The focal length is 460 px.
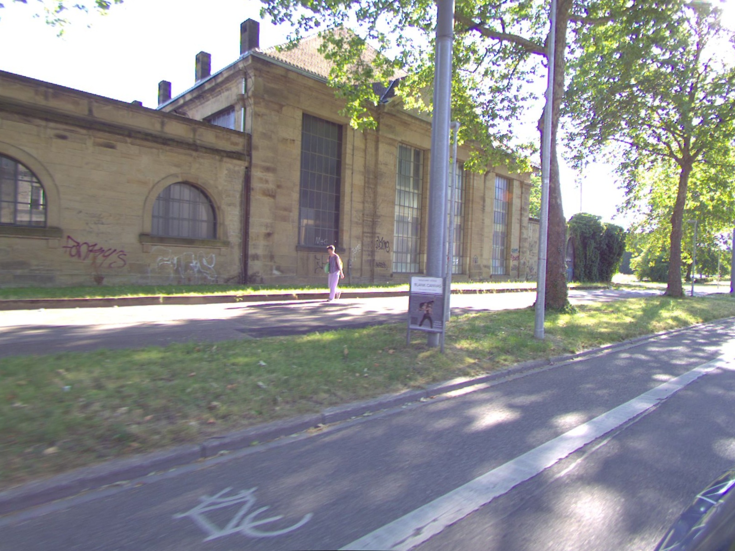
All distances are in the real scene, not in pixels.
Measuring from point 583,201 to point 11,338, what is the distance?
4412 centimetres

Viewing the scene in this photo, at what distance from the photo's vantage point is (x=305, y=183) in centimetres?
1855

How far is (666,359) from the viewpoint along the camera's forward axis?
28.0 feet

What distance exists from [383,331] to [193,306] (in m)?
5.03

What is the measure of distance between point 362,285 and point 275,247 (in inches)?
143

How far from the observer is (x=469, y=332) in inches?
372

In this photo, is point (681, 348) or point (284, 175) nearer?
point (681, 348)

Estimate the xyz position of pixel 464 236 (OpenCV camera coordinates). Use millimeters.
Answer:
(5613, -2212, 26964)

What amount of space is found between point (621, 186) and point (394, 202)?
47.7 ft

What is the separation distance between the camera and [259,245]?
16.7 m

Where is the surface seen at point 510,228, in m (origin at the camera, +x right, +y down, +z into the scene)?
(9.47, -2.99, 30.89)

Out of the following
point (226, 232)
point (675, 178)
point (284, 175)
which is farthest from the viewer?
point (675, 178)

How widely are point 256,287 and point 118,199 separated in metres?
4.79

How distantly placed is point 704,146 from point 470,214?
37.1 ft

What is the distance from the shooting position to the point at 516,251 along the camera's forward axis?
31.1 m

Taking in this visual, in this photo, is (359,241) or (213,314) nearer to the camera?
(213,314)

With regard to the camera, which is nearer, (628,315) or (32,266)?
(32,266)

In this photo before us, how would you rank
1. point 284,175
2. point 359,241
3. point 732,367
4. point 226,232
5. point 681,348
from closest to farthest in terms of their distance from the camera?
1. point 732,367
2. point 681,348
3. point 226,232
4. point 284,175
5. point 359,241

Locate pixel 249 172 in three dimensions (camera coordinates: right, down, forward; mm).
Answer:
(-4317, -3603, 16374)

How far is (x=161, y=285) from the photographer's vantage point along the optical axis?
14037 millimetres

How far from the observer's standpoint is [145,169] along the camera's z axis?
45.5 ft

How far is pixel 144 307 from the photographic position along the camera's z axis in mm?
10357

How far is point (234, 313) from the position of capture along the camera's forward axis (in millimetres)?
10495
